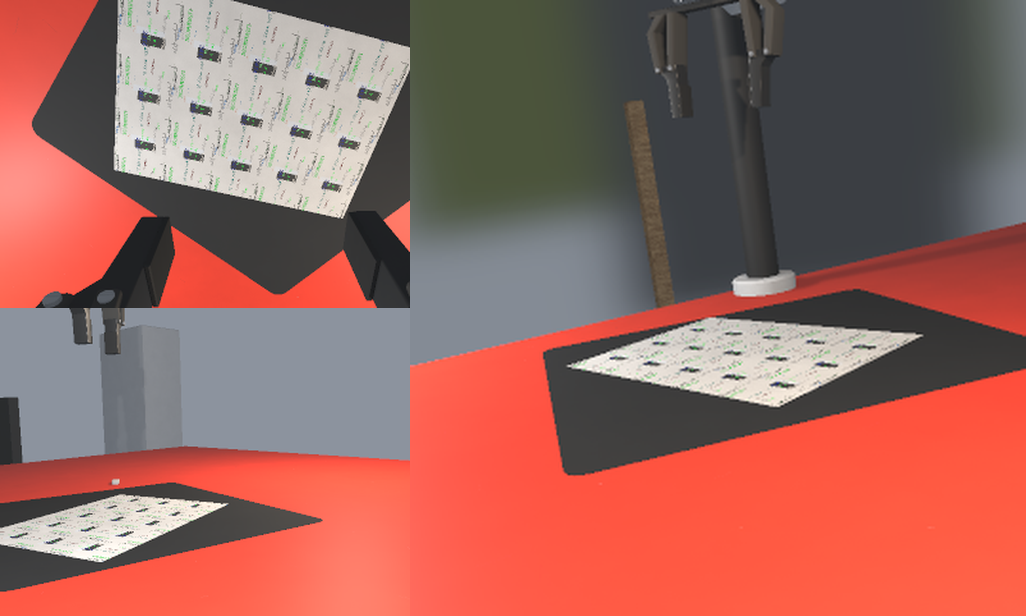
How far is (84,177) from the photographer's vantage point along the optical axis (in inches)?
16.28

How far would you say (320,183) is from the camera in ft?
1.190

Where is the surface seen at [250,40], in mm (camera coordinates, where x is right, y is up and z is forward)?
(47, 113, 316)

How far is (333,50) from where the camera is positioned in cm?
30.6

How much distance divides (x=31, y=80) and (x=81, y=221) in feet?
0.611

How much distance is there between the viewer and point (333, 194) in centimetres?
36.6

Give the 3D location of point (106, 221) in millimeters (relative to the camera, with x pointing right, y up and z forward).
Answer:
(-131, -93, 437)

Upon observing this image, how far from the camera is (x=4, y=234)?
0.473 m

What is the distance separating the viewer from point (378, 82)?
1.011ft

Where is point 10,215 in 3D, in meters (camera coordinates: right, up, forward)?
(-0.260, -0.085, 0.457)

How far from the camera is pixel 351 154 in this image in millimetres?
342

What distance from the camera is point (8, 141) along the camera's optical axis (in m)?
0.410

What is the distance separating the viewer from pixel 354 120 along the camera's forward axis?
32.7 centimetres
